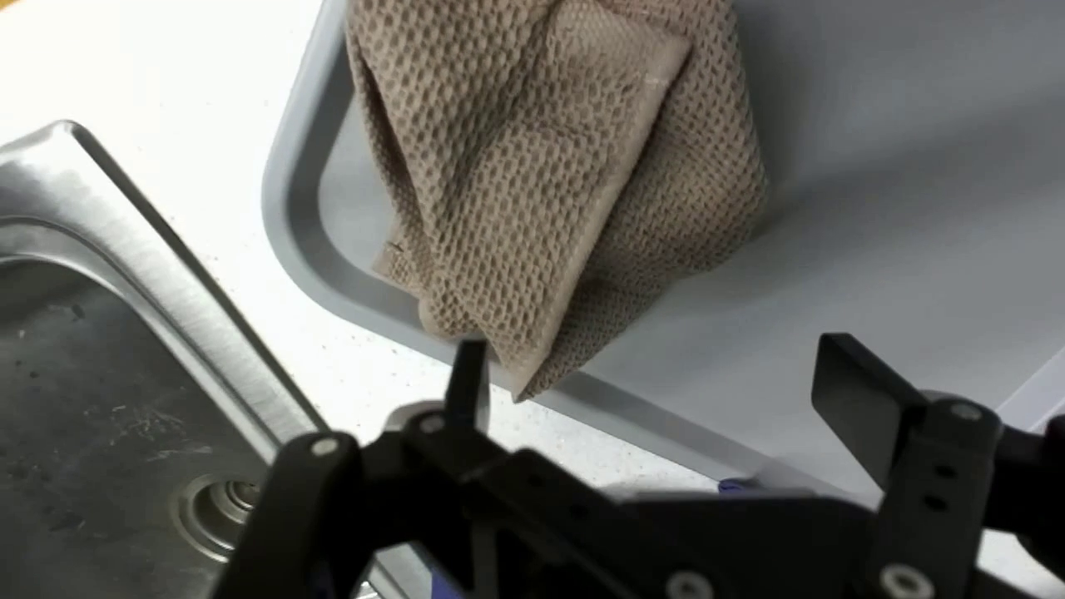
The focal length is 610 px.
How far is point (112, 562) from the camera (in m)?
0.58
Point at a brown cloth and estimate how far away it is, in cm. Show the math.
Location: (548, 183)
Edges: (392, 205), (760, 160)
Size in pixels = sqrt((760 - 392)^2 + (205 - 160)^2) = 371 px
Physical size: about 13.7 cm
Distance = focal length * physical size / size in pixels = 610 * 13.7 / 371 = 22.5 cm
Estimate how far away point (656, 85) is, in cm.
20.8
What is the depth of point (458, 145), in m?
0.21
